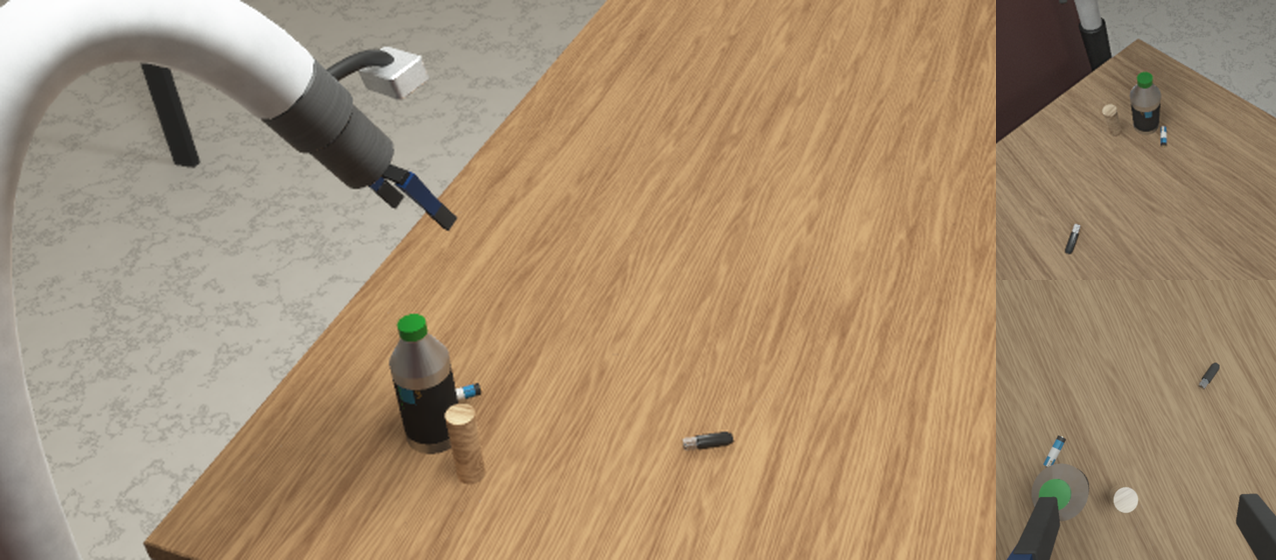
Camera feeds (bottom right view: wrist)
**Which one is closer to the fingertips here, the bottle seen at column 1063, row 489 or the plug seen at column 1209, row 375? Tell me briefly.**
the bottle

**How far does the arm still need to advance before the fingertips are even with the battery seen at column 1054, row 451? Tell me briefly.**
About 279 mm along the axis.

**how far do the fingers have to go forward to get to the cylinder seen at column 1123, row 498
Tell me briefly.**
About 192 mm along the axis.

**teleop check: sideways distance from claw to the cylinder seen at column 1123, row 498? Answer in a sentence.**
I'd say 6 mm to the left.

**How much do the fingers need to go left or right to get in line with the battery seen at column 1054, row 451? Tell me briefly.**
Around 109 mm to the left.

